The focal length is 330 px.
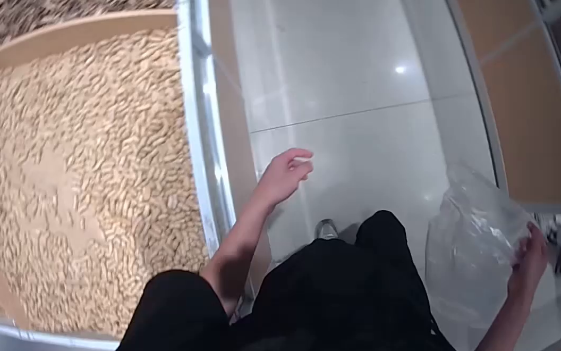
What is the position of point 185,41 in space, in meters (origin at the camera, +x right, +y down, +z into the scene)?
(-0.222, -0.300, 0.672)

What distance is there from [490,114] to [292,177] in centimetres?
131.2

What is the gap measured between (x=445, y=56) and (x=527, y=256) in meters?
1.342

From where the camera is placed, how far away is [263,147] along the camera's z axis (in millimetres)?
1471

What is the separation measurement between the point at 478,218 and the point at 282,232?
109.4 cm

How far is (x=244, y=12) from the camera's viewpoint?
151.7 centimetres

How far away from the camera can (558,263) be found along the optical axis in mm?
1395

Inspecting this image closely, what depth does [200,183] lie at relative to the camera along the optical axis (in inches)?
25.70

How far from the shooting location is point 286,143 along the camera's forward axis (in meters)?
1.514

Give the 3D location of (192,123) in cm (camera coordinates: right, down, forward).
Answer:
(-18.7, -10.8, 66.3)

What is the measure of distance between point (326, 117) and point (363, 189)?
38.5 cm

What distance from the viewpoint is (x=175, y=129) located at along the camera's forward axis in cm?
69.9

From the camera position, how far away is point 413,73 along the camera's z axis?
4.753 ft

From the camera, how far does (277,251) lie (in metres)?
1.458

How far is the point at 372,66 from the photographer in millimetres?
1478

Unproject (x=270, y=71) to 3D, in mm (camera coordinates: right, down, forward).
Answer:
(-54, -499, 1520)

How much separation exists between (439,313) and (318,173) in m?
0.970

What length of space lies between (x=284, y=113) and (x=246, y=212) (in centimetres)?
107.6
